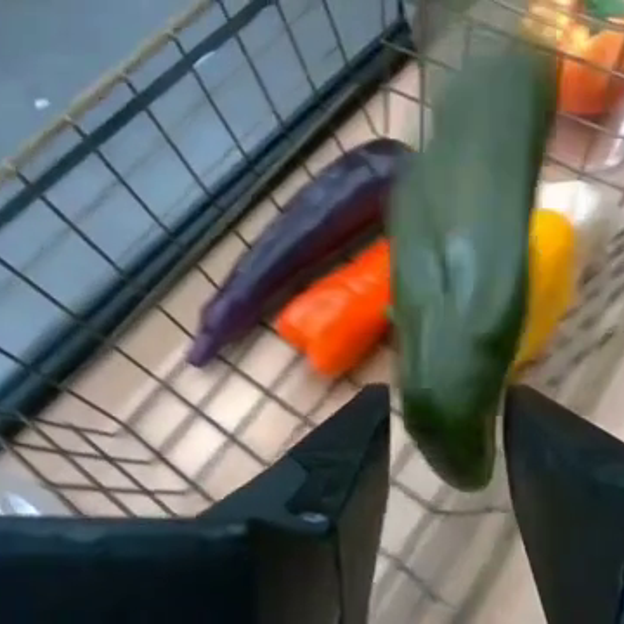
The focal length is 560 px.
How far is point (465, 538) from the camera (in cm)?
25.3
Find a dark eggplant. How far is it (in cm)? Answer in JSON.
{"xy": [295, 234], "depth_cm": 29.0}
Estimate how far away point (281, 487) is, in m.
0.066
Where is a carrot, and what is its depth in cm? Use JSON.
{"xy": [342, 312], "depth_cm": 27.3}
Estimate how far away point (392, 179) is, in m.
0.298
